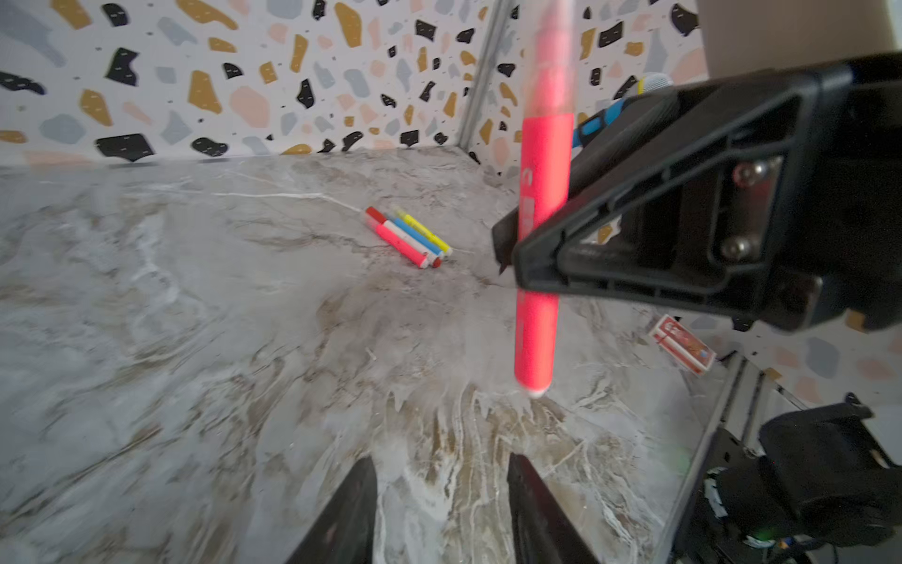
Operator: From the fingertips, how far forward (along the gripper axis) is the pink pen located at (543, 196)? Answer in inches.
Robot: 1.6
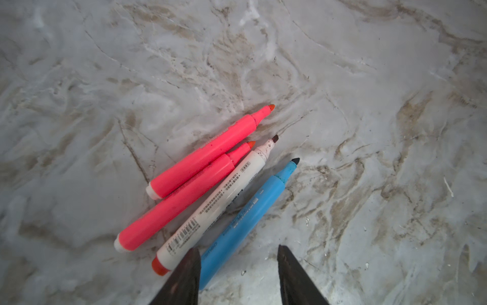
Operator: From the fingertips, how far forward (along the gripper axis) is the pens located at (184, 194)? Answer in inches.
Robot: 1.6
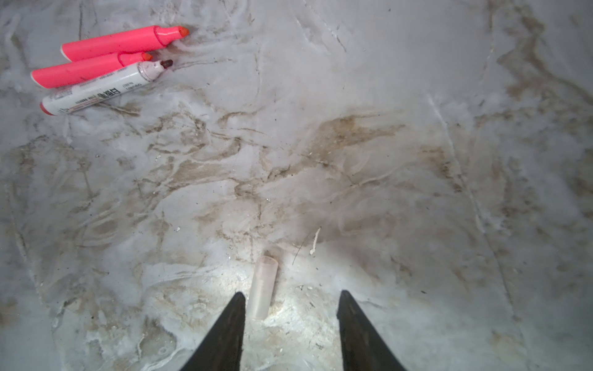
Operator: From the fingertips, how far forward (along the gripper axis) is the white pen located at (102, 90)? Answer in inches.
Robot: 4.8
